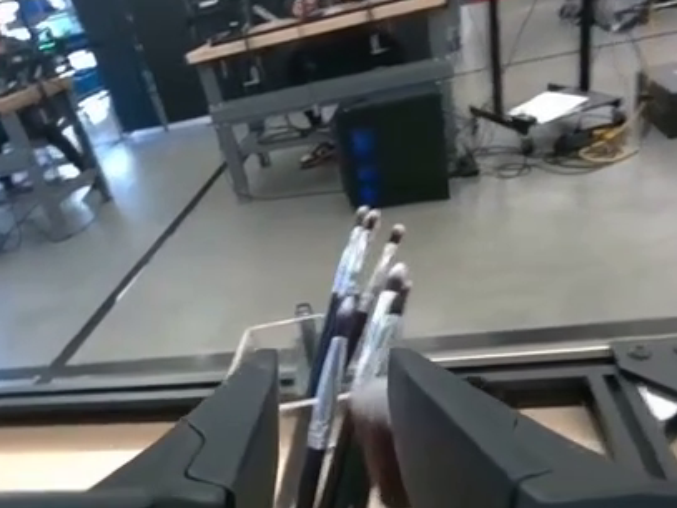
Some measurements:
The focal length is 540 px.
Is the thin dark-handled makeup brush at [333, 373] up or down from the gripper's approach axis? down
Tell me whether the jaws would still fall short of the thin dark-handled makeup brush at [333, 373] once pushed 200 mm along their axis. no
